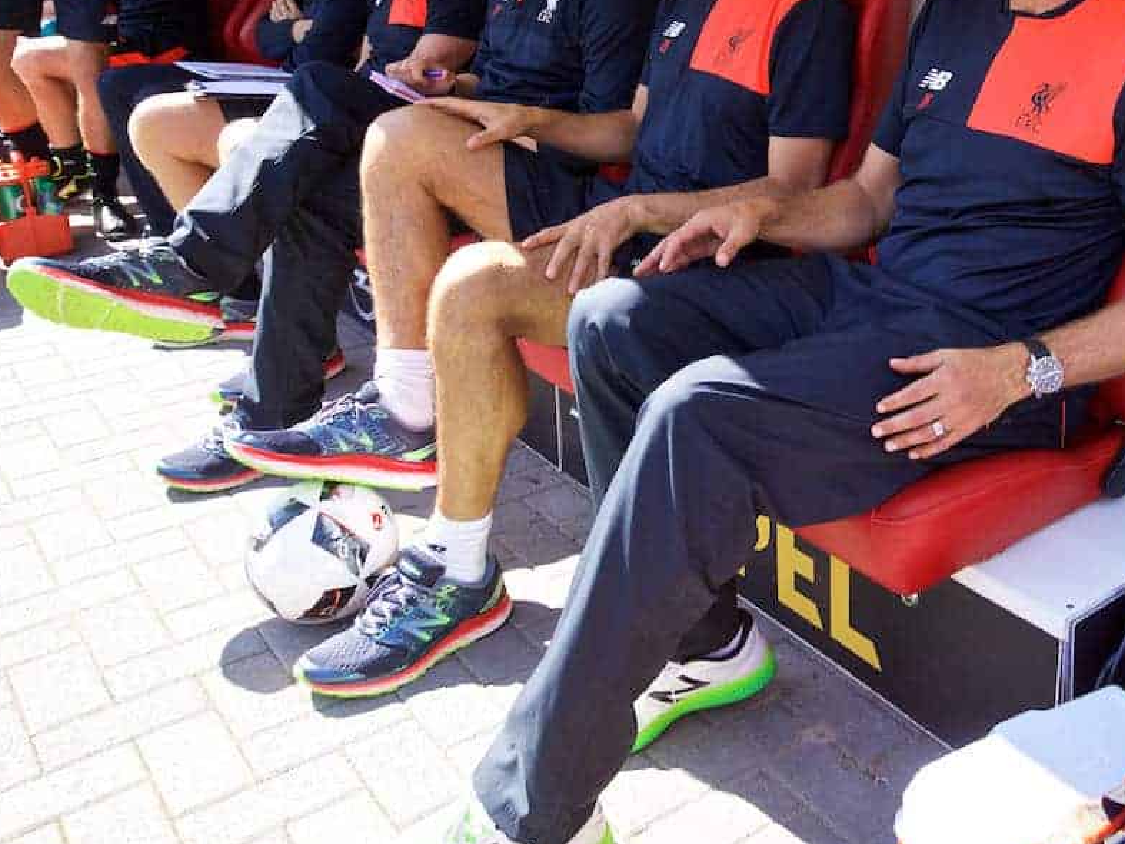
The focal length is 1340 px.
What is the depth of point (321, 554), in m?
2.355
